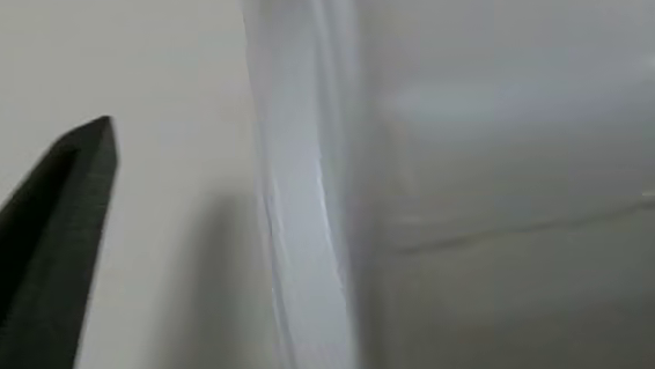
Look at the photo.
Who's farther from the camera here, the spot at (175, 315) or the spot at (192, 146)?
spot at (192, 146)

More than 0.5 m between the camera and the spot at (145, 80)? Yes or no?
no

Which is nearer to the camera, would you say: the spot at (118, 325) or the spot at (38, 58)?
spot at (118, 325)

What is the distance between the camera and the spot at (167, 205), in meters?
0.197

